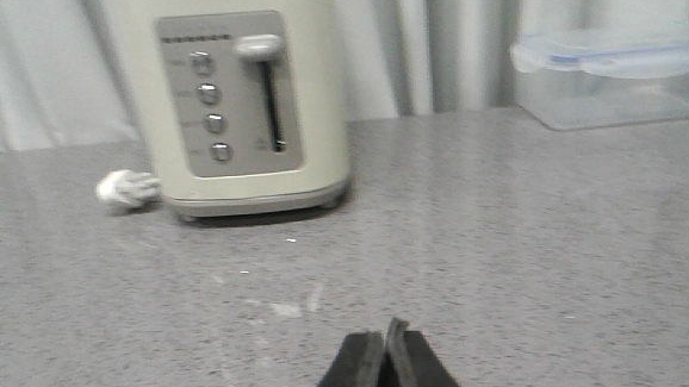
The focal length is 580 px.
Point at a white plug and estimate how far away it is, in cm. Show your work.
Position in the image: (125, 189)
Edges: (127, 169), (127, 208)
Size in pixels = 208 - 169 = 39 px
True size ≈ 3.2 cm
Distance = focal length × true size / size in pixels = 580 × 3.2 / 39 = 47.6 cm
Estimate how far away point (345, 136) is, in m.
0.452
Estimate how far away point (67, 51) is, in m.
0.608
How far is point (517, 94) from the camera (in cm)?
68.3
